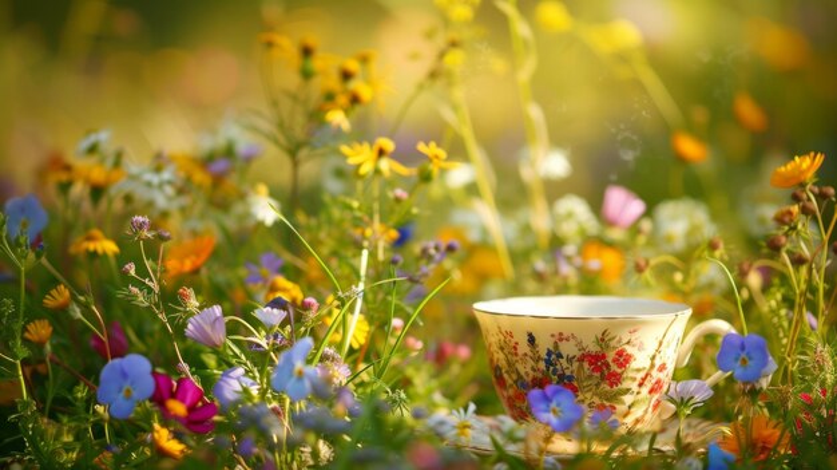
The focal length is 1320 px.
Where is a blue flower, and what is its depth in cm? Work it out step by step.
Position in the image: (296, 371)
Opposite edges: (290, 398), (304, 338)
Apparent size = sqrt((304 - 290)^2 + (398 - 338)^2) = 62 px
True size ≈ 2.3 cm
Distance from the camera = focal length * true size / apparent size = 1320 * 2.3 / 62 = 49.0 cm
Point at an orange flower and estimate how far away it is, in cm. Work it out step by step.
Position in the image: (757, 438)
Opposite edges: (718, 442), (789, 437)
Apparent size = sqrt((789 - 718)^2 + (442 - 437)^2) = 71 px
True size ≈ 2.9 cm
Distance from the camera = focal length * true size / apparent size = 1320 * 2.9 / 71 = 53.9 cm
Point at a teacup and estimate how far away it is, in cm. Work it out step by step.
Position in the image: (591, 350)
Opposite edges: (487, 344), (722, 374)
Apparent size = sqrt((722 - 487)^2 + (374 - 344)^2) = 237 px
True size ≈ 10.3 cm
Distance from the camera = focal length * true size / apparent size = 1320 * 10.3 / 237 = 57.4 cm
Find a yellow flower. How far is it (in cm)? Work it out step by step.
Position in the image: (373, 157)
Opposite edges: (340, 149), (412, 170)
Apparent size = sqrt((412 - 340)^2 + (170 - 149)^2) = 75 px
True size ≈ 3.4 cm
Distance from the camera = focal length * true size / apparent size = 1320 * 3.4 / 75 = 59.8 cm
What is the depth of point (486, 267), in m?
0.805
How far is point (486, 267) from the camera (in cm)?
80.5
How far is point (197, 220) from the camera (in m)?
0.745
